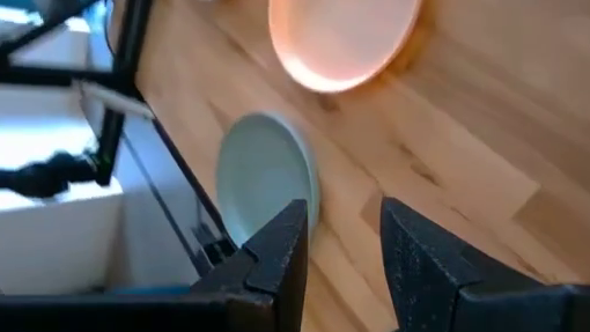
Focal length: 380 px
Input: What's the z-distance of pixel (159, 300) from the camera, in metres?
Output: ~0.036 metres.
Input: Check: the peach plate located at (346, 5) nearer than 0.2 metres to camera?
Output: No.
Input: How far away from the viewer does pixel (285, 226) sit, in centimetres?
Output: ~8.5 centimetres.
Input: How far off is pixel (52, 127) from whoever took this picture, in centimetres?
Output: ~335.0 centimetres.
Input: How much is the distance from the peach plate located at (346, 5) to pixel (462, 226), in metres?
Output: ~0.234 metres.
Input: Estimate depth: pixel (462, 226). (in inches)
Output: ~12.1 inches.
